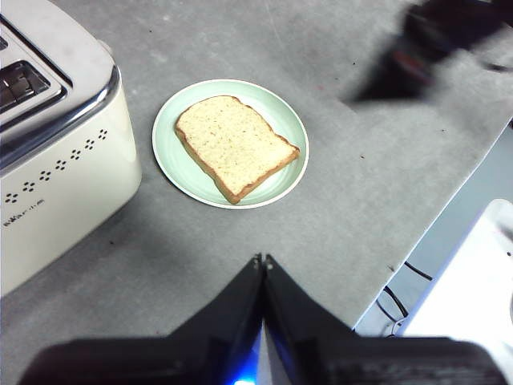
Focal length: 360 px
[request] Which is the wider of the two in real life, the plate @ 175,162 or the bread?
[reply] The plate.
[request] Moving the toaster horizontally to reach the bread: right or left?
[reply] Right.
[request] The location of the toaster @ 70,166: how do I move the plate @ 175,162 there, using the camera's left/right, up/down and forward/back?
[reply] Left 41 mm, down 18 mm, back 174 mm.
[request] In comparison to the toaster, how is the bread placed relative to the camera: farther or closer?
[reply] Farther.
